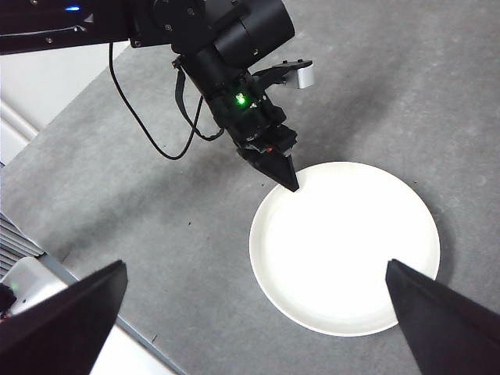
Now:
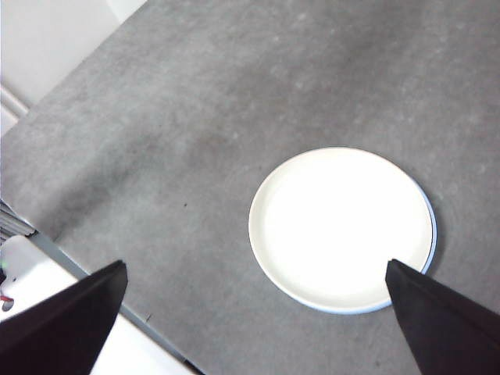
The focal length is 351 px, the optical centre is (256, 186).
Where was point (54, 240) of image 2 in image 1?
[62, 261]
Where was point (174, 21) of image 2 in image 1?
hidden
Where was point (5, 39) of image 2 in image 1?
[14, 64]
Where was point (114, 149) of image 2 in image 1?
[120, 170]
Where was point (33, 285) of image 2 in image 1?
hidden
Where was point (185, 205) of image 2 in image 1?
[190, 223]
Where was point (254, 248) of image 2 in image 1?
[254, 268]
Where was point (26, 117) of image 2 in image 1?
[35, 140]
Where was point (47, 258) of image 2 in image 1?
[56, 280]
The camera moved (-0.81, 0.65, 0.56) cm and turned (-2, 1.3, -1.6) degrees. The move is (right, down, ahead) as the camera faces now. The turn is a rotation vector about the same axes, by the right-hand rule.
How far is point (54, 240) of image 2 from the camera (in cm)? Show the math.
Match in image 1: (62, 261)
Lens distortion: small
With the camera's turn undone = (62, 261) rotated by (2, -1.3, 1.6) degrees = (51, 244)
Parallax in y = 244 - 240 = 4 px, too small to triangulate
Depth ≈ 53.4 cm
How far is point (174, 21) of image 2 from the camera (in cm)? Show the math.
Match in image 1: hidden, so can't triangulate
Depth ≈ 75.4 cm
